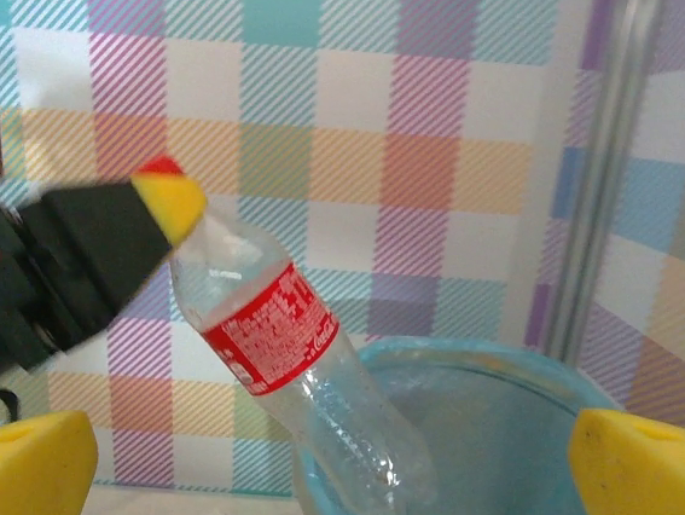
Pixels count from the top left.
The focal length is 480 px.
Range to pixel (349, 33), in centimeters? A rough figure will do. Roughly 54 cm.
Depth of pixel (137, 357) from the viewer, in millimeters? About 638 mm from the camera.
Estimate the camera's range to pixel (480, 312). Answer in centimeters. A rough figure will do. Close to 64 cm.
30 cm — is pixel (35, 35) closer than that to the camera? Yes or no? No
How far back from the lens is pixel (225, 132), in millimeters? Looks like 561 mm.
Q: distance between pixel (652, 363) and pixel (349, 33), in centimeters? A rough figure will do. That's roughly 48 cm.
